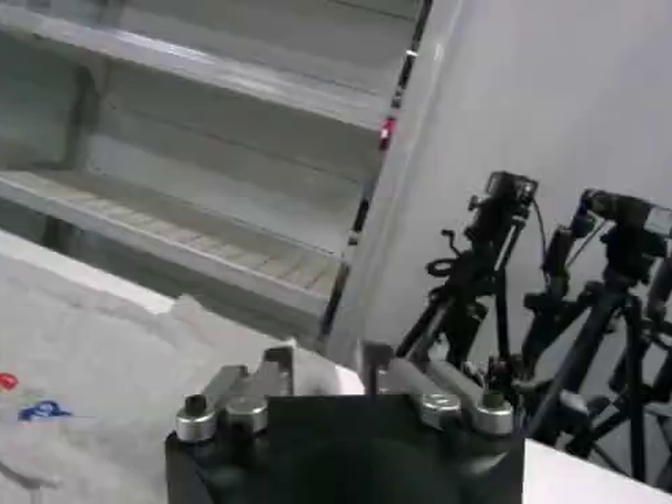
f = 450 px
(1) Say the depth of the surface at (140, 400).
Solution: Roughly 317 mm.
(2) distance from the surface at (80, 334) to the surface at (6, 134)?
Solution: Roughly 983 mm.
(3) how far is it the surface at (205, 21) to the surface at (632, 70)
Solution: Roughly 1122 mm.
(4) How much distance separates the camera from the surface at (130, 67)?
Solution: Roughly 1239 mm.
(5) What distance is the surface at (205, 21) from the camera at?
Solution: Roughly 1166 mm.
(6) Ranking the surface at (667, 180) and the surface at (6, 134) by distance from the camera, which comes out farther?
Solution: The surface at (667, 180).
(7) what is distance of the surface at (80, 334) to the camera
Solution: Roughly 375 mm.
